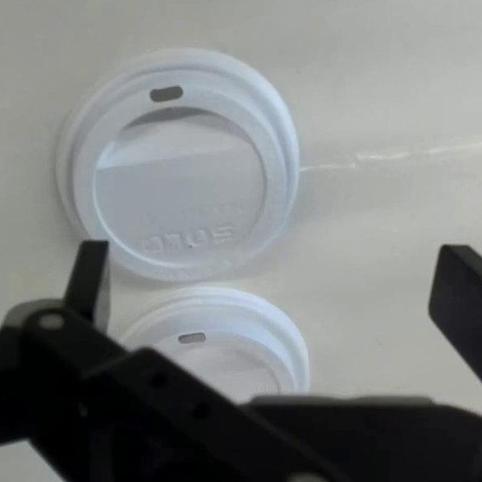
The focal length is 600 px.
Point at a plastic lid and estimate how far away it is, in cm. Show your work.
Pixel: (176, 167)
Endpoints: (96, 89), (269, 241)
Apparent size = sqrt((269 - 96)^2 + (241 - 89)^2) = 230 px
Real size: about 8.6 cm
Distance from the camera = focal length * real size / apparent size = 600 * 8.6 / 230 = 22.4 cm
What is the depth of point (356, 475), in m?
0.081
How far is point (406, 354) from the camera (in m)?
0.263
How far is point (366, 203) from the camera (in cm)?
23.5
